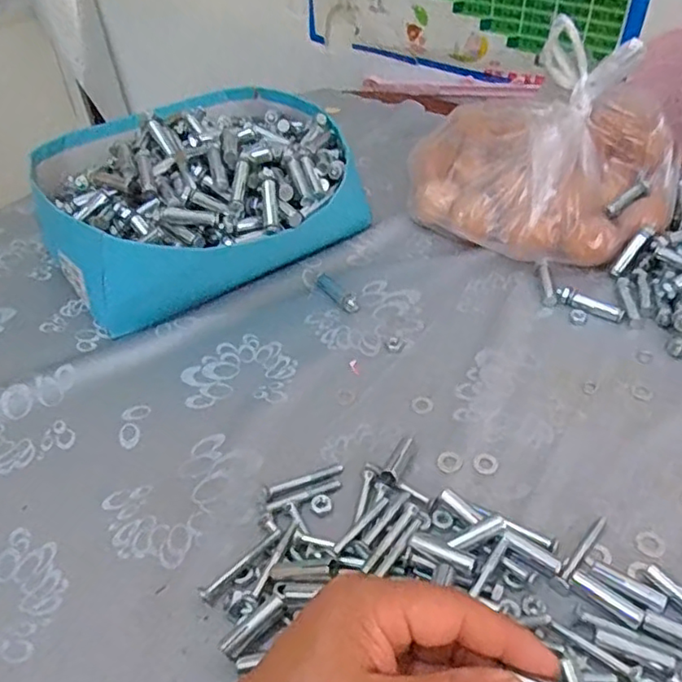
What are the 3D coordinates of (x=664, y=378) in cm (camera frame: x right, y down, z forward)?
(24.1, 2.8, 46.5)

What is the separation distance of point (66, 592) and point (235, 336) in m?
0.228

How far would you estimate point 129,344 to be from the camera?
0.520m

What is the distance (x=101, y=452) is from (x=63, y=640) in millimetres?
126

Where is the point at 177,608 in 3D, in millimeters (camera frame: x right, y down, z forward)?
(-93, 152, 355)

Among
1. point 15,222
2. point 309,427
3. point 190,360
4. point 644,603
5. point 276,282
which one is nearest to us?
point 644,603

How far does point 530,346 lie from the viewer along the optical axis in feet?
1.628

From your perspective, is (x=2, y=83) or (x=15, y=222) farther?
(x=2, y=83)

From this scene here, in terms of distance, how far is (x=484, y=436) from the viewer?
0.434 meters

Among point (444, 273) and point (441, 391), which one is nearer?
point (441, 391)

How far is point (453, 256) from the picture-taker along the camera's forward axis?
0.587 m

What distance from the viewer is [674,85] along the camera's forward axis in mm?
688

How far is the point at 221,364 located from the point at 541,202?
0.299 meters

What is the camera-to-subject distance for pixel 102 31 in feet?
3.950

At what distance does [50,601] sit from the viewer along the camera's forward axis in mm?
361

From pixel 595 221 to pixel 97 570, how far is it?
467 mm

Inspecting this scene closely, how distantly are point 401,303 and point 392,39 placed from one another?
49.1 centimetres

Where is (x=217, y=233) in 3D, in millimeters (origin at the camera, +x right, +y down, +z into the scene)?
(-98, -86, 493)

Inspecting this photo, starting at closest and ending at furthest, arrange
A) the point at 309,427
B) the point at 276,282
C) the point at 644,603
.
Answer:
the point at 644,603 → the point at 309,427 → the point at 276,282

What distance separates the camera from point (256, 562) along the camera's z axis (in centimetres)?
36.6

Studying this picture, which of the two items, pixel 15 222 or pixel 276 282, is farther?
pixel 15 222

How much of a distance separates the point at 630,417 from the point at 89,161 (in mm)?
545

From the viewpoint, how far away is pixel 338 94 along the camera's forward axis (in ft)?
2.935
